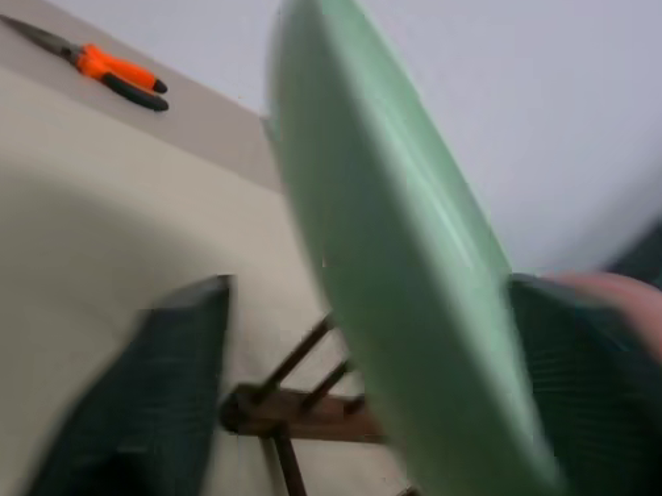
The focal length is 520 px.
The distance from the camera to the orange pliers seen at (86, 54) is 48 cm.
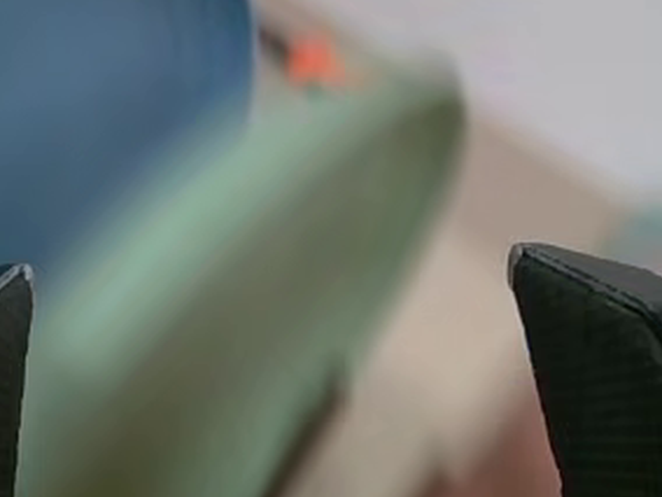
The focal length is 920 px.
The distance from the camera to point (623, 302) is 8 cm.
